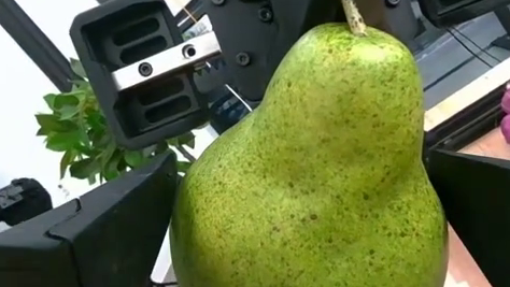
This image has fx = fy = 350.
Q: Determine how far the end effector tips are from the green fruit @ 309,223. No need to be exact.
A: about 28 millimetres
